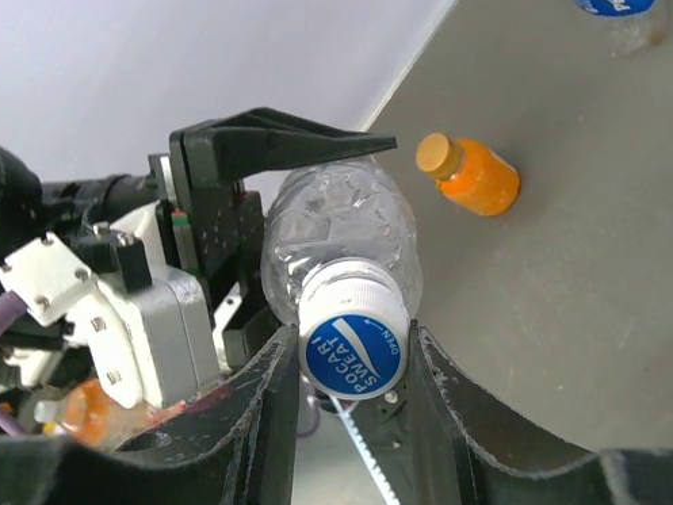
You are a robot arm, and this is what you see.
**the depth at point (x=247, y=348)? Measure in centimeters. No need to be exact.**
Looks like 24 centimeters.

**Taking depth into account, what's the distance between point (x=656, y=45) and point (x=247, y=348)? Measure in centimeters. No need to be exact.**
Around 49 centimeters, point to point.

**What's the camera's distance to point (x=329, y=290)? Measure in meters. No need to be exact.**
About 0.15 meters.

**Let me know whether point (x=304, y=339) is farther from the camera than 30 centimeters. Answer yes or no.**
No

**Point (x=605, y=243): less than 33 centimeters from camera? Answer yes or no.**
No

